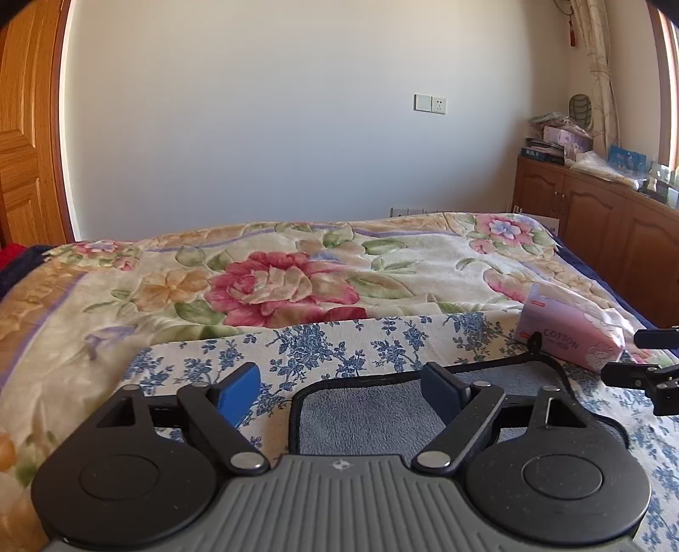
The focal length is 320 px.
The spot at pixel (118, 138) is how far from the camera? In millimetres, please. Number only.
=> 1127
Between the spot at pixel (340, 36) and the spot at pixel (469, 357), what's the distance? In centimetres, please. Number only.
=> 147.0
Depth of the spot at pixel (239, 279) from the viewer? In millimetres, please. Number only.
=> 559
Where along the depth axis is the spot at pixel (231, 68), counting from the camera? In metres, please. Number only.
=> 1.096
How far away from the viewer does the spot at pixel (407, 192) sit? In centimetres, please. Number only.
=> 153.2
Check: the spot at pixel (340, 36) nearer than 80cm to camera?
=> no
